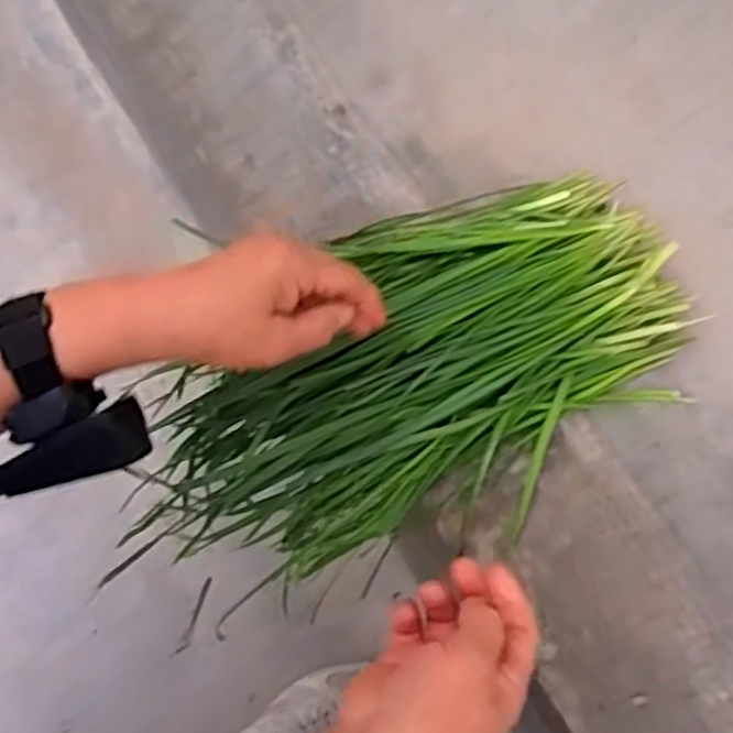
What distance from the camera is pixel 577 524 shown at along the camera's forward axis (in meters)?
0.47

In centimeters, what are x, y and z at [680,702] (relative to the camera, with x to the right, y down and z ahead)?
(17.3, 18.6, 43.4)

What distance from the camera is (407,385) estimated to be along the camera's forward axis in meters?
0.46

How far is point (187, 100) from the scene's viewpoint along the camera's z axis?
568 millimetres

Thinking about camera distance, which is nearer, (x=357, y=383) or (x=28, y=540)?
(x=357, y=383)

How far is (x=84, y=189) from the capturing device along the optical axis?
97.6 cm

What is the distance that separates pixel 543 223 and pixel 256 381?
0.20 m

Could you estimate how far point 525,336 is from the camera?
46.4 centimetres

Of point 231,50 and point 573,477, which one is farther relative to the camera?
point 231,50

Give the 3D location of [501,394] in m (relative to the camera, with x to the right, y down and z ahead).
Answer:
(0.078, 0.016, 0.455)

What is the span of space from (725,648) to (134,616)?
55.1 cm

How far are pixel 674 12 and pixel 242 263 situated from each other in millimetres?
443

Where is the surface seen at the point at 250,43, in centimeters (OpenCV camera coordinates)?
(-8.8, -24.6, 59.9)

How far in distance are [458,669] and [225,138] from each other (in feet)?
1.30

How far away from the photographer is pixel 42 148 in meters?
1.01

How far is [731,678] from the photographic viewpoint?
0.44 metres

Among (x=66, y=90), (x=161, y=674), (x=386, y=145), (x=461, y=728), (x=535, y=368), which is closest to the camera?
(x=461, y=728)

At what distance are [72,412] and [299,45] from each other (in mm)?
367

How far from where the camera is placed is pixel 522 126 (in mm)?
571

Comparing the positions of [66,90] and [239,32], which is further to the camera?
[66,90]

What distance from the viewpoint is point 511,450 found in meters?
0.48

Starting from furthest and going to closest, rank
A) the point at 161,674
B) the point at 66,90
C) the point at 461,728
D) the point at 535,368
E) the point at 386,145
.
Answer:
the point at 66,90 > the point at 161,674 > the point at 386,145 > the point at 535,368 > the point at 461,728

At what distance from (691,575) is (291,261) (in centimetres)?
29.6
